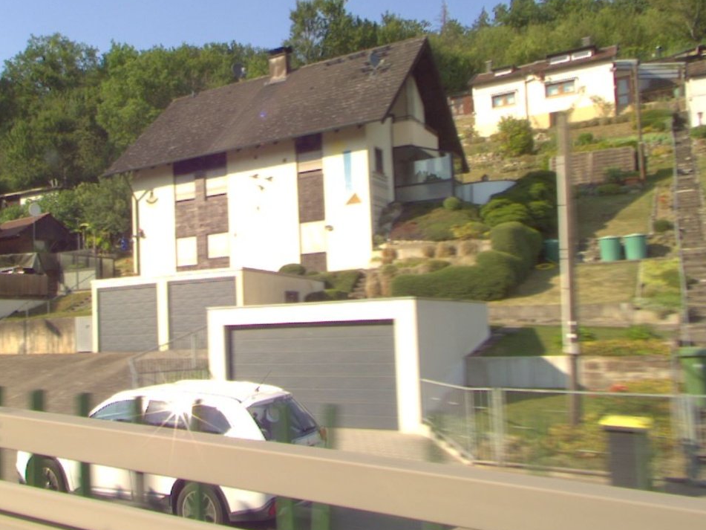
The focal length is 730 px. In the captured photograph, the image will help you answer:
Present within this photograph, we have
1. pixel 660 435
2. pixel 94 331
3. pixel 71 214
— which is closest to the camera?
pixel 660 435

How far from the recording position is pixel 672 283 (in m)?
24.8

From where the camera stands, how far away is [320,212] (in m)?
30.1

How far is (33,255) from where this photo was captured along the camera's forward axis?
33.9 meters

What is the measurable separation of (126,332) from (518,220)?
15.3 meters

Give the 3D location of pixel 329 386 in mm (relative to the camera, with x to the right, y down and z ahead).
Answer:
(-552, 2504, 15859)

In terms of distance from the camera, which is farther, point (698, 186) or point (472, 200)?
point (698, 186)

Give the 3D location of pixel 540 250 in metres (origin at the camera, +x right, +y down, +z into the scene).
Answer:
(6.78, -0.52, 29.08)

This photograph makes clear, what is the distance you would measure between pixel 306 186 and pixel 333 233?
2265 millimetres

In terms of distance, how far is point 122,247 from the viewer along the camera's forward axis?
1755 inches

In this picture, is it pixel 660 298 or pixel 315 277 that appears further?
pixel 315 277

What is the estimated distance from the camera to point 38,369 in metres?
21.6

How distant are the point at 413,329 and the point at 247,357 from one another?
4.04 m

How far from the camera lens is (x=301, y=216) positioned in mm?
30428

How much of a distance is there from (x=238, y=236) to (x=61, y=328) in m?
9.55

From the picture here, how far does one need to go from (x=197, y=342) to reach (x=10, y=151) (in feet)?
198

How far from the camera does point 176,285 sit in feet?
74.4

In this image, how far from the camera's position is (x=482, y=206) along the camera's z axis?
101 ft

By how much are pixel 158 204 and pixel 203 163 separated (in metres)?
3.03

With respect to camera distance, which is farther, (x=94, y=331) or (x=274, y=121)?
(x=274, y=121)

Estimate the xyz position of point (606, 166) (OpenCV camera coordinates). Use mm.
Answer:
(12257, -4667, 39323)

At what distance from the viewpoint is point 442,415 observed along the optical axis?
14026 mm

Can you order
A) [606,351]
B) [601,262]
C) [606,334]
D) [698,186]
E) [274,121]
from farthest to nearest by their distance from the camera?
[698,186]
[274,121]
[601,262]
[606,334]
[606,351]
